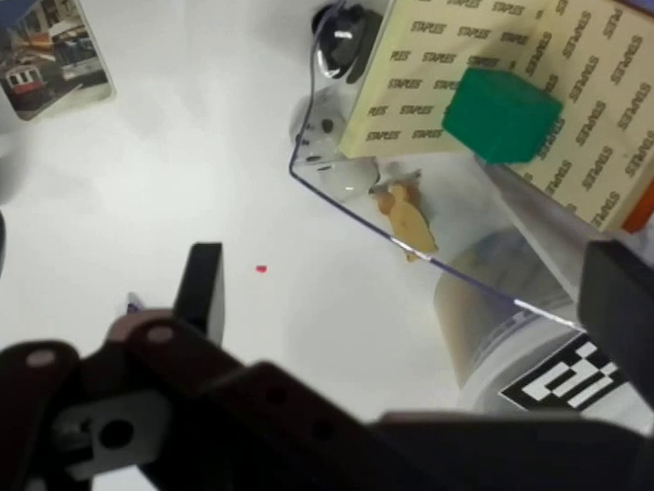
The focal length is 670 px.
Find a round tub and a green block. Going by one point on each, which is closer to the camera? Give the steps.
Round tub: at (562, 381), depth: about 32.5 cm
Green block: at (501, 117), depth: about 27.0 cm
Comparison: 27.0 < 32.5
Closer: green block
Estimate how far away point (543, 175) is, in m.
0.288
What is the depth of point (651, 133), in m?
0.232
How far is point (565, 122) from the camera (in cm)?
27.4
